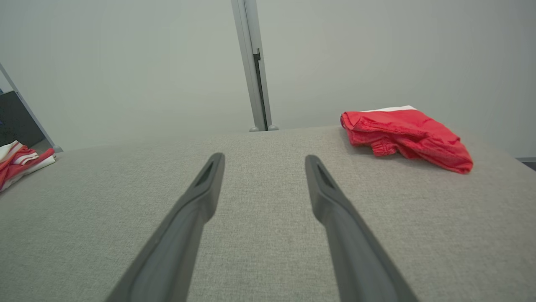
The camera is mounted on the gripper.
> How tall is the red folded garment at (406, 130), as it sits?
As it sits, the red folded garment at (406, 130) is 5.2 centimeters tall.
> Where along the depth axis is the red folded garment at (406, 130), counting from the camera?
Along the camera's viewing axis, the red folded garment at (406, 130) is 26.2 centimeters out.
